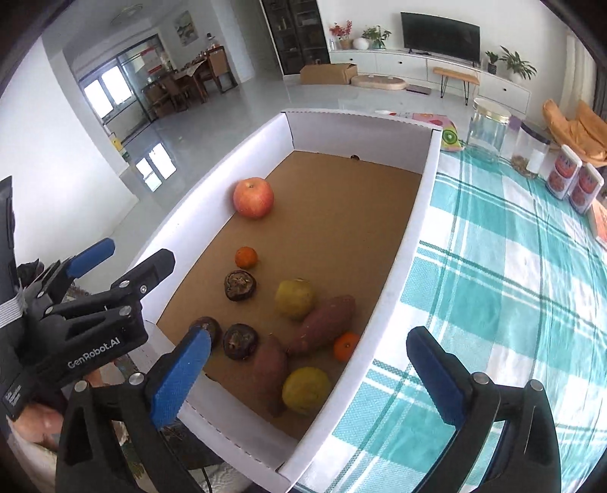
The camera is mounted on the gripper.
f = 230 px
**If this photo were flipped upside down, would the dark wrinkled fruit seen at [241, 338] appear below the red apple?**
no

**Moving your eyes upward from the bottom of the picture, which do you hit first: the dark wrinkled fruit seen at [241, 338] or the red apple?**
the dark wrinkled fruit

